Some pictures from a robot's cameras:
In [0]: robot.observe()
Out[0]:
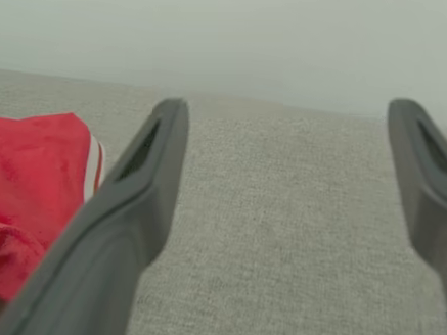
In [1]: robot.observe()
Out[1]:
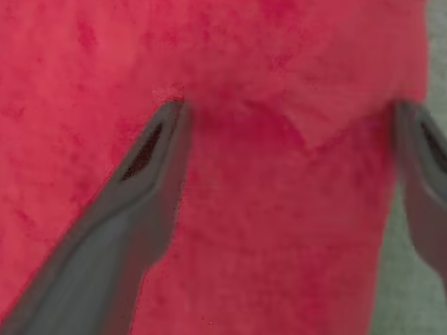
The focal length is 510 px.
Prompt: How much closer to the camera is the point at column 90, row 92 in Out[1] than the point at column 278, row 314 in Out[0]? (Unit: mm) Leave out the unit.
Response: 138

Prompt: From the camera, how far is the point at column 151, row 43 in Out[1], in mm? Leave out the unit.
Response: 118

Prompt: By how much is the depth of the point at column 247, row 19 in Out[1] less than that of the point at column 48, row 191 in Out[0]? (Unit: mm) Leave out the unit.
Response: 161

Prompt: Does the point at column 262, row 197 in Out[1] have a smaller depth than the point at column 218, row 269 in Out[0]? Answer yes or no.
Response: yes

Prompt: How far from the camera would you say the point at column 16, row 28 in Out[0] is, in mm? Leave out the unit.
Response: 694

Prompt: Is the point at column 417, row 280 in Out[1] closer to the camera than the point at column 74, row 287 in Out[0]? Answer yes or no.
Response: no

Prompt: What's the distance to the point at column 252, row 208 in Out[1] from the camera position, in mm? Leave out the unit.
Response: 111

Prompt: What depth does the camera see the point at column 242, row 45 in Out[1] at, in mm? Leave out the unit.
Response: 114

